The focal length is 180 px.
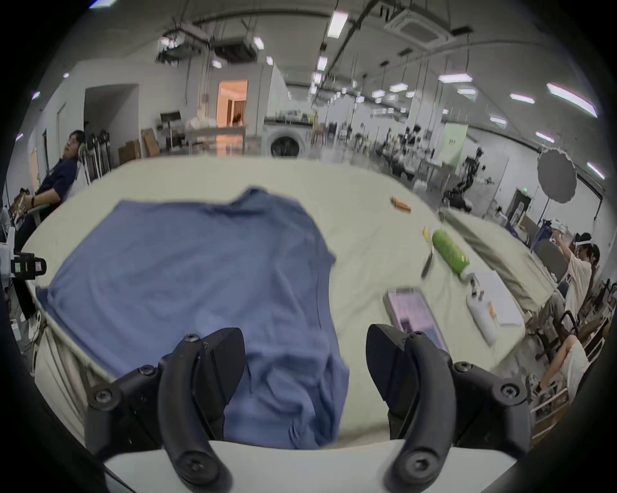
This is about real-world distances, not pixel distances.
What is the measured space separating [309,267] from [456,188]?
14.361ft

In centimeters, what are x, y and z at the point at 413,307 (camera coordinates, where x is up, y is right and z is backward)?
(-10.3, 17.8, -26.6)

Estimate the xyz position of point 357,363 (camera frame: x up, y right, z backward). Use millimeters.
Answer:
(-152, 63, -202)

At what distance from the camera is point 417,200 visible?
809mm

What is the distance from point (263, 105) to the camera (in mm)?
5123

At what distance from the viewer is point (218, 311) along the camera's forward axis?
0.227 metres

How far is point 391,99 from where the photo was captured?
18.121 ft

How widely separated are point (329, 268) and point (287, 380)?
19.3 centimetres

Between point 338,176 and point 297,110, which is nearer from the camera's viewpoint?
point 338,176

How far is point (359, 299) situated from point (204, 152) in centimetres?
380.5

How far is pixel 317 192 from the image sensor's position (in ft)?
2.050

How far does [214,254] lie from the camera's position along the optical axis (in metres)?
0.315

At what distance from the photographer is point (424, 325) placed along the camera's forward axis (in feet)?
0.784

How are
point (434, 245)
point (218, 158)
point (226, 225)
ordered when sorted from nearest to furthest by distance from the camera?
point (226, 225) → point (434, 245) → point (218, 158)

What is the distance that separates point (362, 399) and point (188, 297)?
28.0 cm

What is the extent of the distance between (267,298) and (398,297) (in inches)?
8.52

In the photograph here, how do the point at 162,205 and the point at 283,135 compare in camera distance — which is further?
the point at 283,135

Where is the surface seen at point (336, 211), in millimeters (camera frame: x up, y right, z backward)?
(102, 82, -522)

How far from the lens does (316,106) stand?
5991 mm

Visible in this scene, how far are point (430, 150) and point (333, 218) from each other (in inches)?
294.27

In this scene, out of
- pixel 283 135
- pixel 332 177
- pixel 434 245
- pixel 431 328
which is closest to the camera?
pixel 431 328

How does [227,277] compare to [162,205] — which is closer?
[227,277]

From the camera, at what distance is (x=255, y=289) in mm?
266
